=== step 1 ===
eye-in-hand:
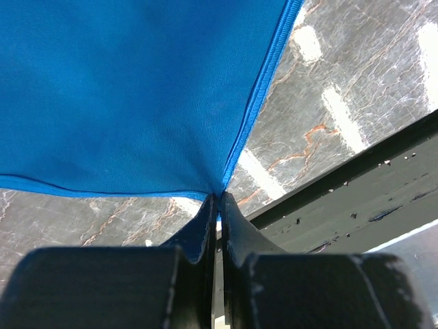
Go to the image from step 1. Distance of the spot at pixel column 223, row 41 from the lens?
Roughly 12.2 cm
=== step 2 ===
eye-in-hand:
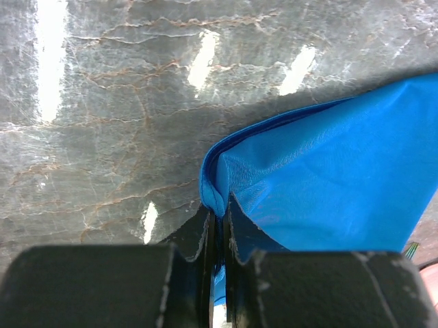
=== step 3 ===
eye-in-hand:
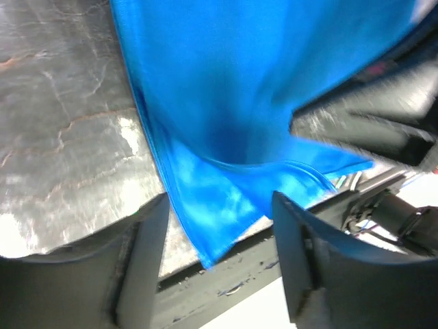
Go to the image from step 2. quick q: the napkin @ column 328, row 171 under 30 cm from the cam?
Yes
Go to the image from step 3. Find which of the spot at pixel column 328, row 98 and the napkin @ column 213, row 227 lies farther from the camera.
The napkin @ column 213, row 227
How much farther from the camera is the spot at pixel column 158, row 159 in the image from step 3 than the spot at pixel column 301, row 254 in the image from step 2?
13.6 cm
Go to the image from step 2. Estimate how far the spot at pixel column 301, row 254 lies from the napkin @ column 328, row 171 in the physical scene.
Roughly 18.4 cm
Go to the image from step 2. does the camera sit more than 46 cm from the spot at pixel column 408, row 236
No
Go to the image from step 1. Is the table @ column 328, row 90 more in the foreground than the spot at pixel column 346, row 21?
No
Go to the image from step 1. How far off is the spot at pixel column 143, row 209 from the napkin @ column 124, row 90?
Roughly 8.9 cm
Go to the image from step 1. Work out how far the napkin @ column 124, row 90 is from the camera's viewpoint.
Roughly 13.1 cm
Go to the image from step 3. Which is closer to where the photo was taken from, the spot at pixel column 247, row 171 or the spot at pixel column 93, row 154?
The spot at pixel column 93, row 154
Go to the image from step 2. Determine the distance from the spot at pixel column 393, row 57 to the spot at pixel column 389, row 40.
Roughly 1.3 cm
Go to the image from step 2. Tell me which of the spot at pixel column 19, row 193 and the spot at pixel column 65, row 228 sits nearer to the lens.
The spot at pixel column 19, row 193
